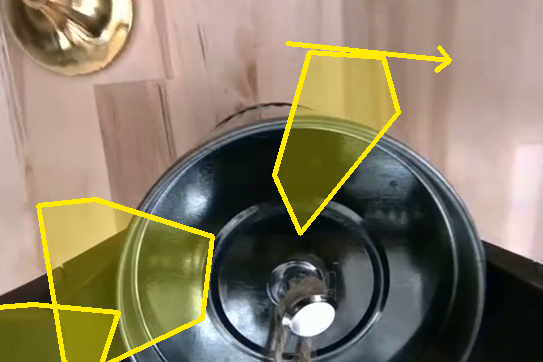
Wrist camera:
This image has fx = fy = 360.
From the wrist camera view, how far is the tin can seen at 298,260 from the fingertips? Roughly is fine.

28 mm

